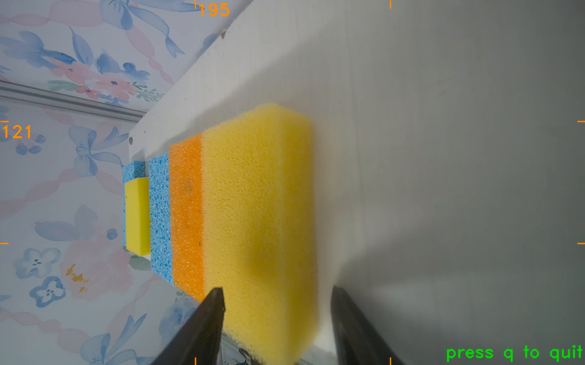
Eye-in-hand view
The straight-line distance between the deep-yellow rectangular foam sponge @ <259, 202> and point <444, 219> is 7.2 centimeters.
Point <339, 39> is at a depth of 9.7 centimeters.
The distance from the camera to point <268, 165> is 9.5 centimeters.
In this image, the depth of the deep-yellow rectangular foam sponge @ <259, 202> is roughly 9.9 centimeters.
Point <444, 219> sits 7.1 centimeters from the camera.
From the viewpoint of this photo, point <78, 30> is 40.7 centimeters away.
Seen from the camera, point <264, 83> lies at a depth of 13.2 centimeters.
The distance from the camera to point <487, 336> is 6.3 centimeters.
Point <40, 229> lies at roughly 51.4 centimeters from the camera.
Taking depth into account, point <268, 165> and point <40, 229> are 73.5 centimeters apart.
